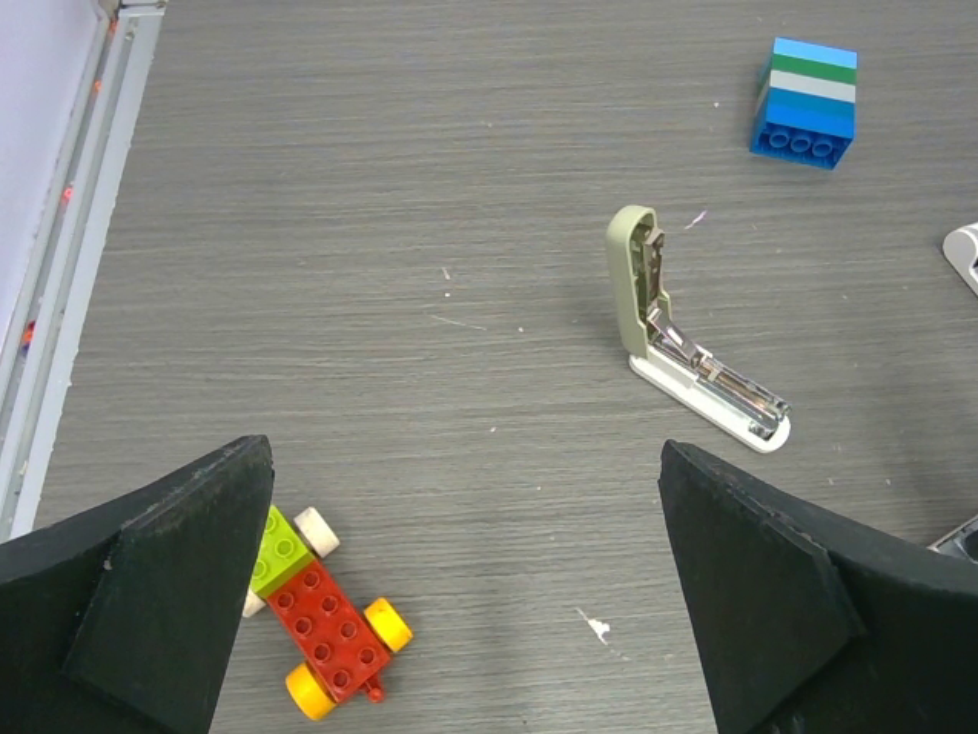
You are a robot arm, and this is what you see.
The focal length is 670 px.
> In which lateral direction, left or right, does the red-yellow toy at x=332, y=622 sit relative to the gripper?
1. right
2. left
2.
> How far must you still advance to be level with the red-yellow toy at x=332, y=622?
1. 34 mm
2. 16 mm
1.
